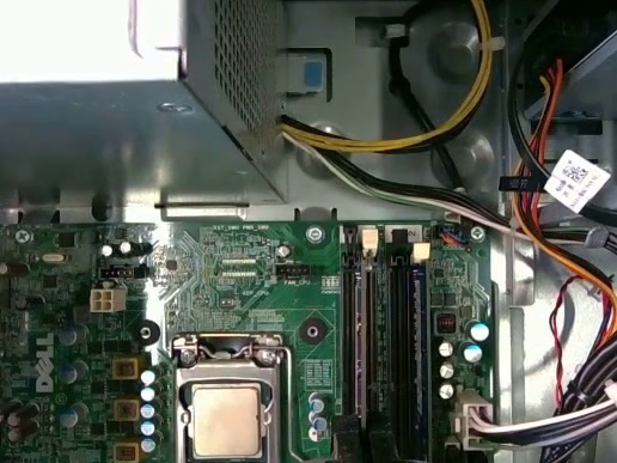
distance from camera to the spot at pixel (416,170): 0.221m.
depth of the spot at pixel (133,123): 0.098m.
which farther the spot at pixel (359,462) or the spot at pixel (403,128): The spot at pixel (403,128).
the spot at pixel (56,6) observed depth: 0.076m.
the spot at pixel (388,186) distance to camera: 0.211m.
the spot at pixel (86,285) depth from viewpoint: 0.217m.
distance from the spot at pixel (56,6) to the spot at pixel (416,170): 0.170m.
